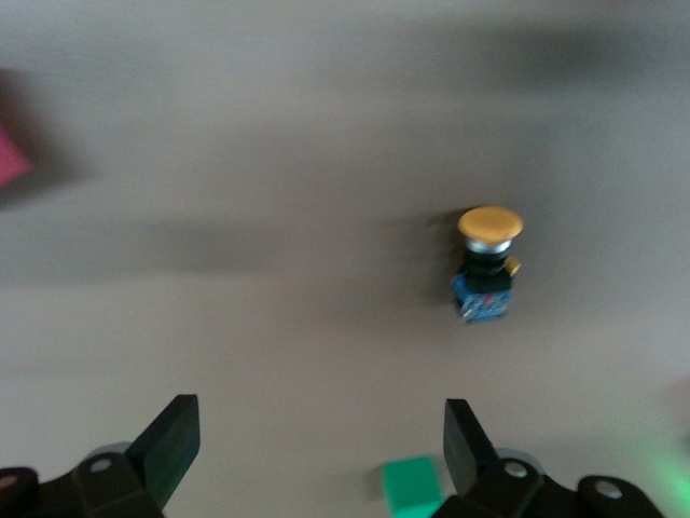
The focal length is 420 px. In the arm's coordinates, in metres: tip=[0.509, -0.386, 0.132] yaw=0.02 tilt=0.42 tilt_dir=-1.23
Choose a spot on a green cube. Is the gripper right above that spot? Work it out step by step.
Green cube: at (411, 480)
Where the gripper would land: (302, 258)
Gap right in the image ≈ 0.089 m
Gap up in the image ≈ -0.246 m
Image right, in the arm's axes = (cos(yaw), sin(yaw)) = (cos(0.02), sin(0.02)) = (1.000, 0.020)
Image up, in the arm's axes = (-sin(yaw), cos(yaw)) = (-0.020, 1.000)
Move = gap right × image right + gap up × image up = 0.089 × (1.000, 0.020) + (-0.246) × (-0.020, 1.000) = (0.094, -0.244) m
New position = tip + move = (0.509, -0.386) + (0.094, -0.244) = (0.603, -0.630) m
Distance to move = √(0.094² + (-0.244)²) = 0.261 m
Lined up (within 0.02 m)? 0.261 ≥ 0.02, so no
